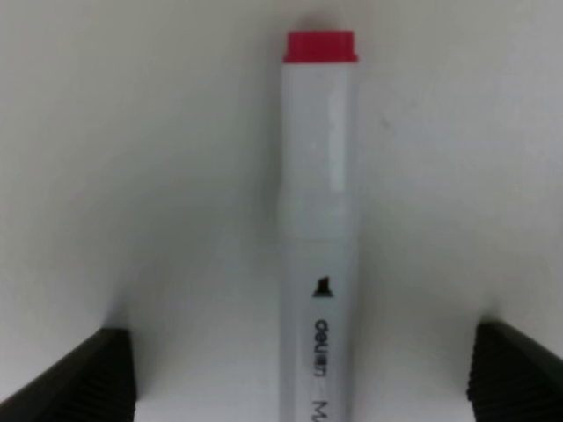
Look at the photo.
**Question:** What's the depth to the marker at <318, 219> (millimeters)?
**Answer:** 98

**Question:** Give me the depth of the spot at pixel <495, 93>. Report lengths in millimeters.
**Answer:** 104

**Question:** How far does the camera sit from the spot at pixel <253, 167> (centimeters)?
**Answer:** 10.8

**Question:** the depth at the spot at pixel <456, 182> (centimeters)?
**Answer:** 10.9

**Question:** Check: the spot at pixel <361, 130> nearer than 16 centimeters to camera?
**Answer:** yes

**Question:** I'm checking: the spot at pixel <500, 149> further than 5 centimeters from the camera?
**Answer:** yes

